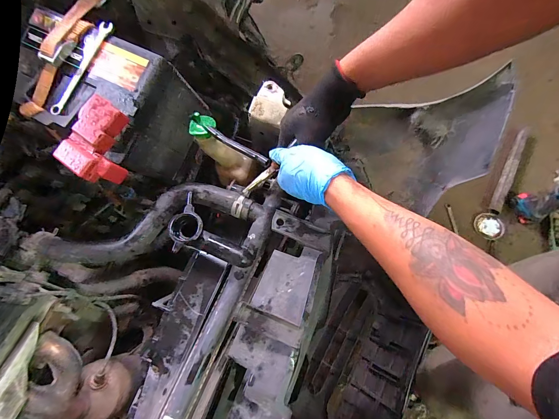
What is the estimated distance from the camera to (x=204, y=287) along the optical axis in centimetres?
44.9

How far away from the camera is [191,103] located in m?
0.510

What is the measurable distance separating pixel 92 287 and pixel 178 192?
29.8 centimetres

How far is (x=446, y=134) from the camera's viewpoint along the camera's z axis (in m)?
0.868

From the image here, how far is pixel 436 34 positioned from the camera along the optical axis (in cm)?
26.8

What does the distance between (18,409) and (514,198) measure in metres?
1.490

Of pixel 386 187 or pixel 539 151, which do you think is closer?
pixel 386 187

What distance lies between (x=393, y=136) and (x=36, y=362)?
41.10 inches

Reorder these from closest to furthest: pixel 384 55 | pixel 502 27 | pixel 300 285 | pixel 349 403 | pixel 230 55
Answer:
pixel 502 27 < pixel 384 55 < pixel 300 285 < pixel 230 55 < pixel 349 403

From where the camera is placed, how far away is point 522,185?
1.248 m

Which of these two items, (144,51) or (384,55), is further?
(144,51)

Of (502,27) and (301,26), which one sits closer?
(502,27)

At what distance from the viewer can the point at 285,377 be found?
36.7cm

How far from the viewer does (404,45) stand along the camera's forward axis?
11.45 inches

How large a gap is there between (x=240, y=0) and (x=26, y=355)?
31.01 inches

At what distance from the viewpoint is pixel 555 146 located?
4.004ft

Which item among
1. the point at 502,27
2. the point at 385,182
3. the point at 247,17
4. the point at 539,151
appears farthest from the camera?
the point at 539,151

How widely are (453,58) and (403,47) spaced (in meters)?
0.048

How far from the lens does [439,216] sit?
1151 millimetres

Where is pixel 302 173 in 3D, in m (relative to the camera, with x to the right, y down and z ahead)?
(0.028, -0.044, 0.357)

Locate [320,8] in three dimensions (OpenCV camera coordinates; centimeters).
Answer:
(23.4, -114.7, 165.0)

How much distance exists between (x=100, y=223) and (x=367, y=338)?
842 millimetres

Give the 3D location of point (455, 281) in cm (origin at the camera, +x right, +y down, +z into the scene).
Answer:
(14.7, 6.0, 24.2)
